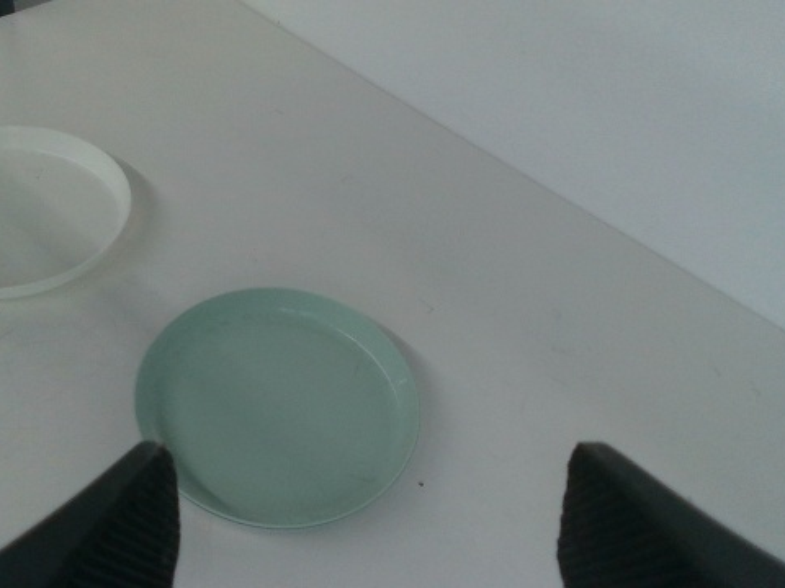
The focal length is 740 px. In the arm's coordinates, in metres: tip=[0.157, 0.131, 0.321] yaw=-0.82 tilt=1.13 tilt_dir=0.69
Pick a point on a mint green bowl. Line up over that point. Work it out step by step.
Mint green bowl: at (280, 409)
Where the gripper would land: below the image
Gap right in the image: about -0.008 m
Gap up in the image: about 0.233 m
Image right, in the arm's axes = (cos(yaw), sin(yaw)) = (cos(-0.82), sin(-0.82)) = (0.682, -0.731)
Image up, in the arm's axes = (-sin(yaw), cos(yaw)) = (0.731, 0.682)
Move = gap right * image right + gap up * image up = -0.008 * (0.682, -0.731) + 0.233 * (0.731, 0.682) = (0.165, 0.165) m
New position = tip + move = (0.157, 0.131) + (0.165, 0.165) = (0.322, 0.296) m
Length of the move = sqrt(0.165^2 + 0.165^2) = 0.233 m
Lined up to begin with (within 0.02 m)? 0.233 >= 0.02, so no
